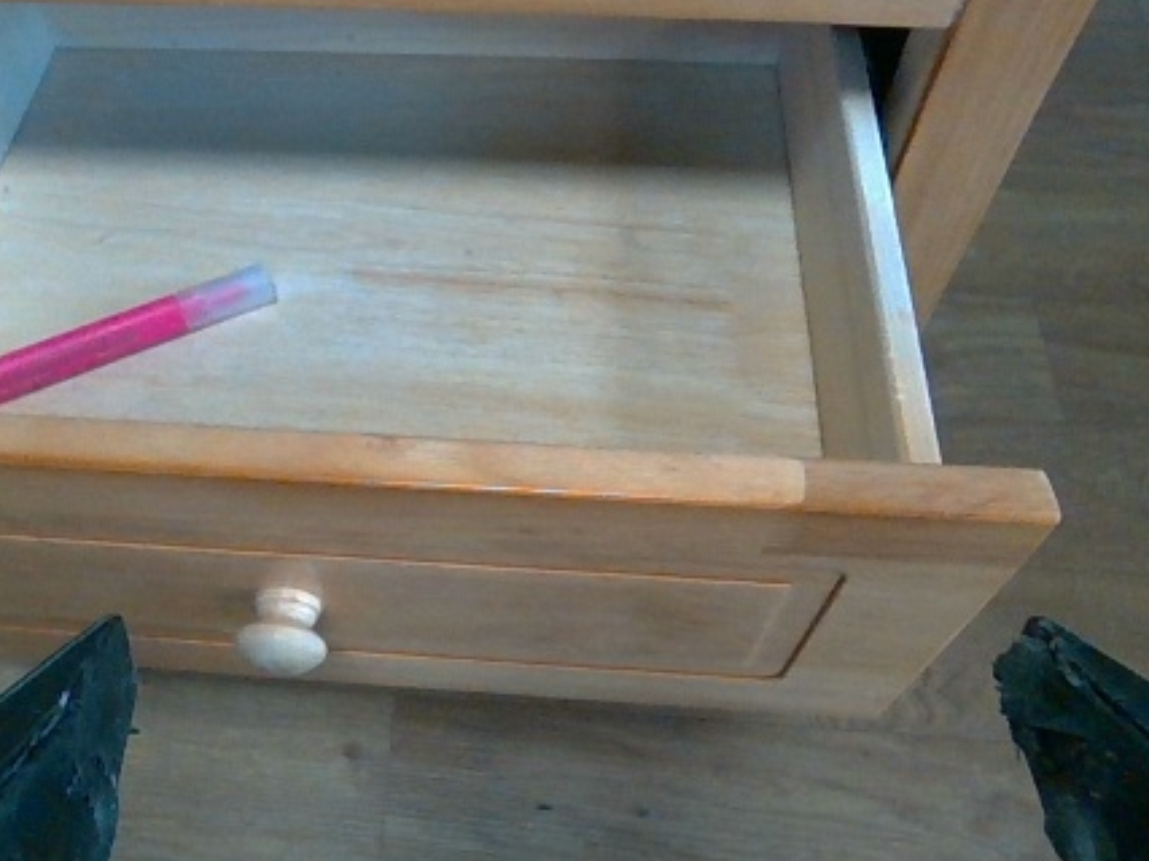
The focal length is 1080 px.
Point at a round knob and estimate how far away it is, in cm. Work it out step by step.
Pixel: (283, 647)
Edge pixels: (282, 587), (282, 674)
Size in pixels = 674 - 587 = 87 px
Actual size ≈ 2.3 cm
Depth = focal length · actual size / size in pixels = 1080 · 2.3 / 87 = 28.6 cm
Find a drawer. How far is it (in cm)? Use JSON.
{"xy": [577, 415], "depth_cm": 37.9}
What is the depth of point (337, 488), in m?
0.246
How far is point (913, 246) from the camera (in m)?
0.401
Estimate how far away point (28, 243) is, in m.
0.426
